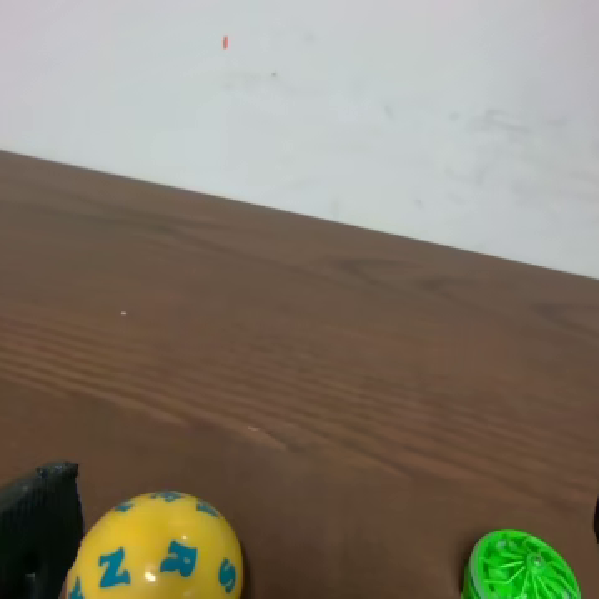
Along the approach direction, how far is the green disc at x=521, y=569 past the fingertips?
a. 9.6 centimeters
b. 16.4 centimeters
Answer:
a. 9.6 centimeters
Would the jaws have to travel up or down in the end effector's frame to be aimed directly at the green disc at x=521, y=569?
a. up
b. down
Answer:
b. down
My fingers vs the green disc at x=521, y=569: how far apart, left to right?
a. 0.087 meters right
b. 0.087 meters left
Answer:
a. 0.087 meters right
